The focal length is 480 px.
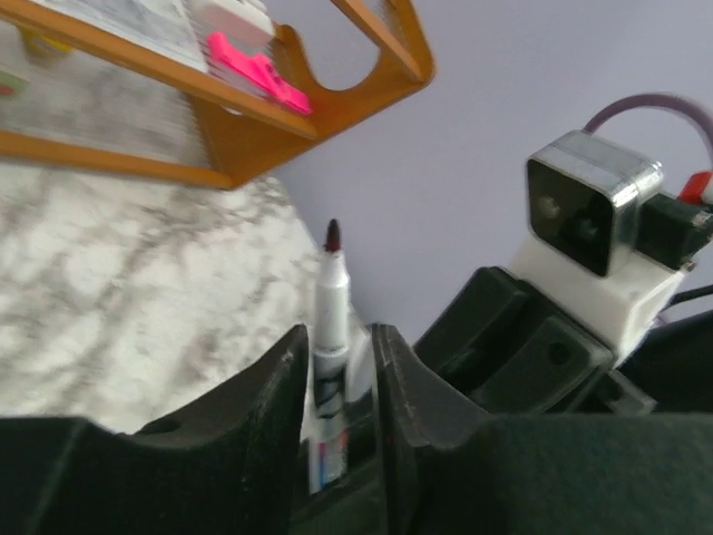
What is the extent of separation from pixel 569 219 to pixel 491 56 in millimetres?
567

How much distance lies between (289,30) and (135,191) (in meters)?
0.26

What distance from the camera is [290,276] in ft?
2.29

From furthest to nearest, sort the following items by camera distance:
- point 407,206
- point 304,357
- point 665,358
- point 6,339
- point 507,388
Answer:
point 407,206 > point 6,339 > point 665,358 > point 507,388 > point 304,357

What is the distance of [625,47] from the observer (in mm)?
615

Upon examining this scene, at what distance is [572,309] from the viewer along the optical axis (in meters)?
0.18

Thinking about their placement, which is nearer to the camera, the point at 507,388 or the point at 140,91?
the point at 507,388

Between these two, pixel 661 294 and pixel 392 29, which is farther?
pixel 392 29

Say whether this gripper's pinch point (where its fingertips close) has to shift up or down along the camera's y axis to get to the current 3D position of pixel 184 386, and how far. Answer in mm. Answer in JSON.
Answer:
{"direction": "down", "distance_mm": 94}

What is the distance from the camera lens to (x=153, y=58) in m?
0.34

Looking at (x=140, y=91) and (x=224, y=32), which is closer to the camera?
(x=224, y=32)

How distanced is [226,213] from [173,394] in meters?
0.25

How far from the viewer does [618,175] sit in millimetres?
159

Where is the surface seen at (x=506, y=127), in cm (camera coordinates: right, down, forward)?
(21.6, -20.1, 69.4)

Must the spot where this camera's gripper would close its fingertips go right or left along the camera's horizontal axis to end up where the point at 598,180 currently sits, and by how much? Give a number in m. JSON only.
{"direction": "right", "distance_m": 0.086}

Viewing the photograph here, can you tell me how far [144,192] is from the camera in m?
0.51

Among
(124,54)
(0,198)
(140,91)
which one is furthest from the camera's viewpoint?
(140,91)

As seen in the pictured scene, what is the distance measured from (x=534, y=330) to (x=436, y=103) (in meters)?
0.59

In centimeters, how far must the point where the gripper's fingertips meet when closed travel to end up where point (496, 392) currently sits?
6.1

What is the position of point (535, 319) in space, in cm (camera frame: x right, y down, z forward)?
(6.6, 1.9, 17.8)

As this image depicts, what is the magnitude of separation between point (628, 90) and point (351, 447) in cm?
66.5

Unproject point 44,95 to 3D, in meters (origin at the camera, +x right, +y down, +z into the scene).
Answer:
(-0.286, -0.157, 0.443)

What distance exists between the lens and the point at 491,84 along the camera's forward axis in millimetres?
675

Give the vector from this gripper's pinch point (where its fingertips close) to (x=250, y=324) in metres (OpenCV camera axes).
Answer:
(-0.123, 0.049, 0.437)

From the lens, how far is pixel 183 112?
616 mm

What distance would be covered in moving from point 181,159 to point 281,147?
0.12 meters

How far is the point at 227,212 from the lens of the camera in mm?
627
